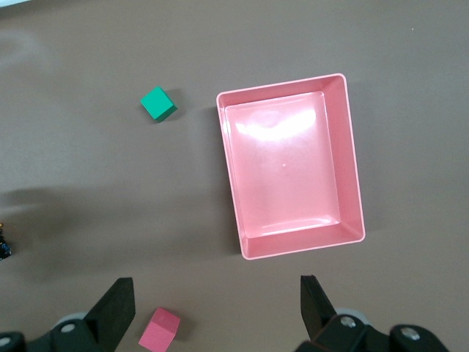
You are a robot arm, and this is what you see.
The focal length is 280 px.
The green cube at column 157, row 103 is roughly 5cm across.
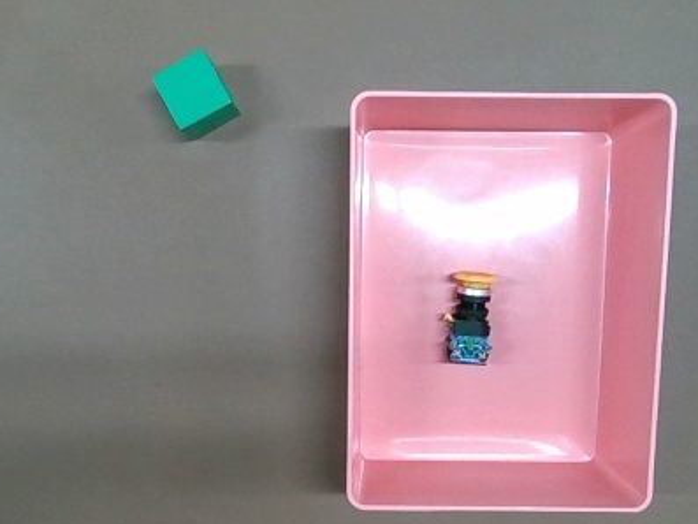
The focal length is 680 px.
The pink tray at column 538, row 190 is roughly 25cm across.
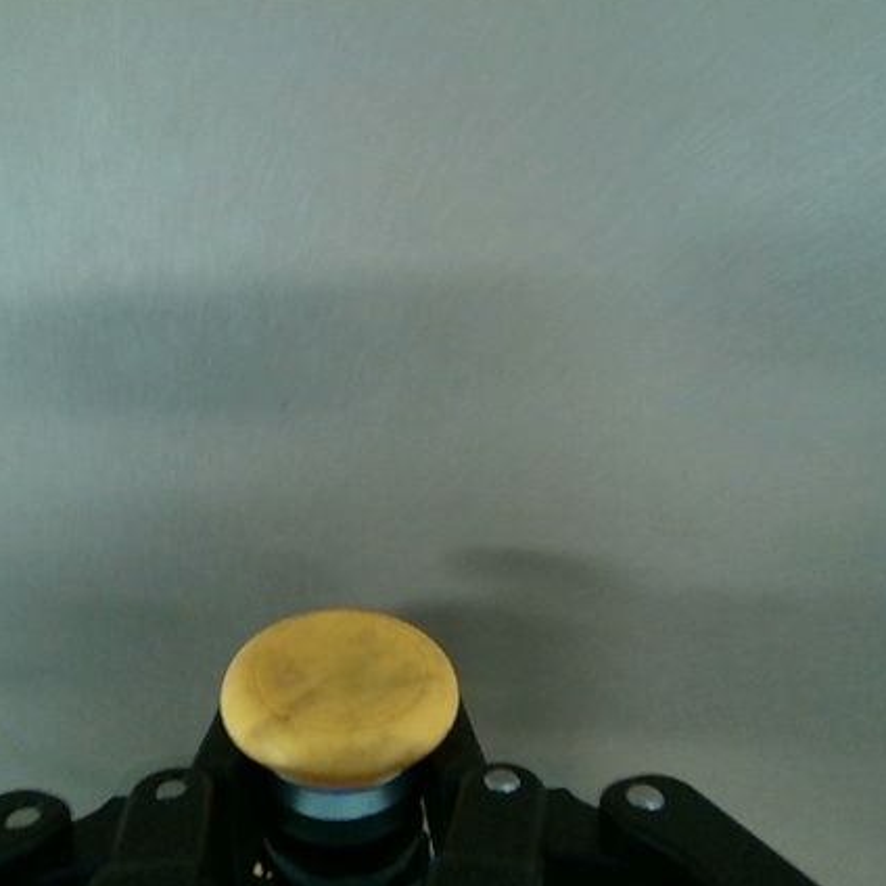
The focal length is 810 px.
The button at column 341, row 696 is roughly 4cm across.
